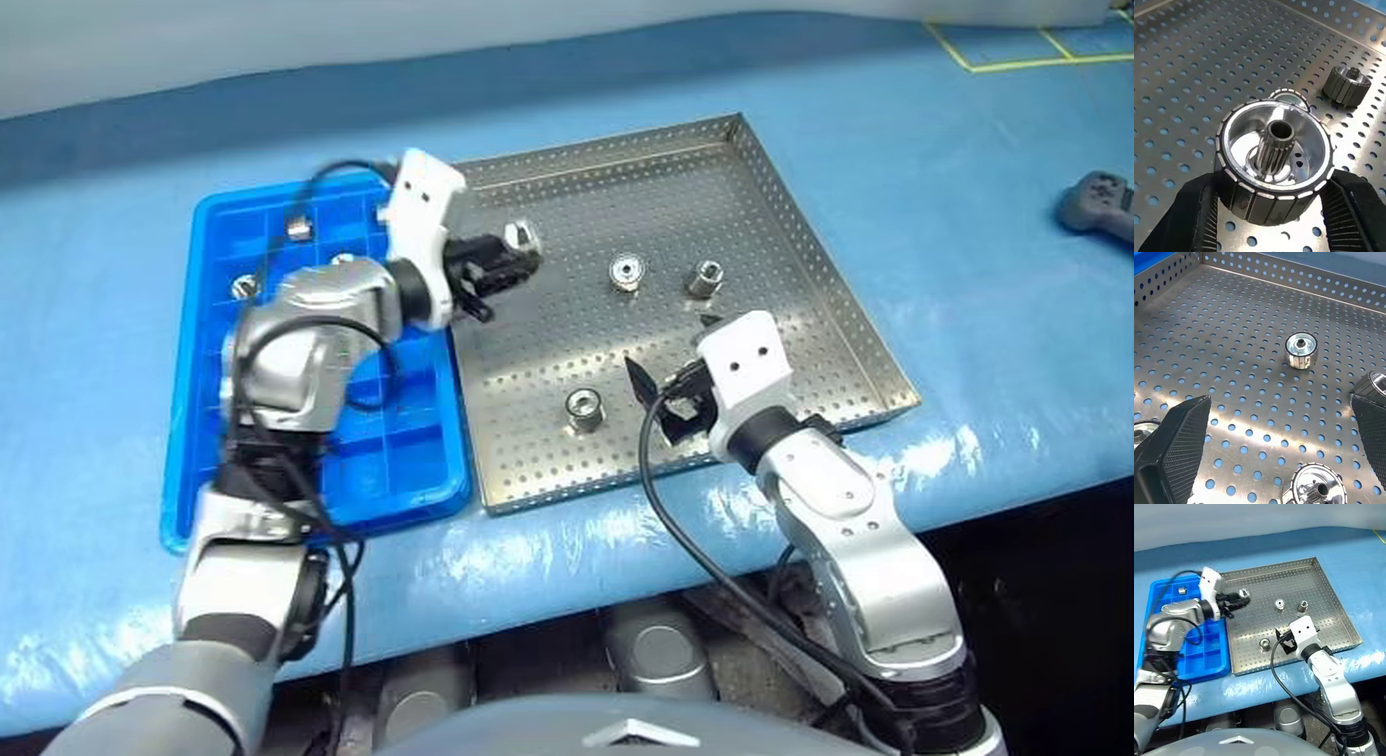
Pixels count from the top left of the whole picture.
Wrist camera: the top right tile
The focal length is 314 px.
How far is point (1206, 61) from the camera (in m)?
0.295
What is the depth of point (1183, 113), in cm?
25.0
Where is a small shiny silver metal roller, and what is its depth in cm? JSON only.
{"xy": [1274, 161], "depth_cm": 9.2}
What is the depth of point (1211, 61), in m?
0.297
